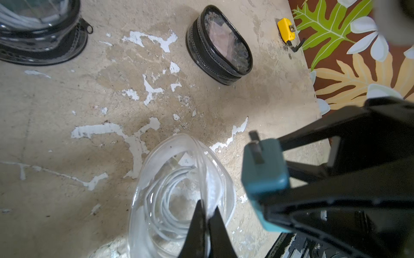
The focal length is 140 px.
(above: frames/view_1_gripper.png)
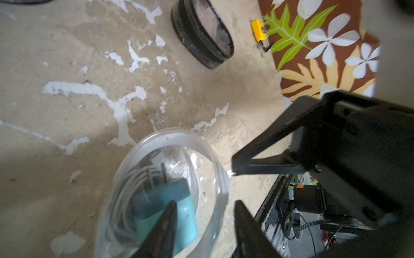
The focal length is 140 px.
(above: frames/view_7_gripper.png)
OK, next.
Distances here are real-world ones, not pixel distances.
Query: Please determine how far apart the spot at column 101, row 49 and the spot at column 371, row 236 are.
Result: It comes to 199 mm.
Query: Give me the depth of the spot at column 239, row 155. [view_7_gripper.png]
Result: Its depth is about 108 mm.
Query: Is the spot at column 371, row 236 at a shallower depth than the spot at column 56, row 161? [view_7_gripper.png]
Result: Yes
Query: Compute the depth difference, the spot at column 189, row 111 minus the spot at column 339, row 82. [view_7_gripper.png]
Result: Approximately -324 mm.
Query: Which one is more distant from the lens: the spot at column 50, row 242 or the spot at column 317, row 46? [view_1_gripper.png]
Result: The spot at column 317, row 46 is the more distant one.
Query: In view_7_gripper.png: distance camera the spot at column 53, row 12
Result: 109 mm from the camera.
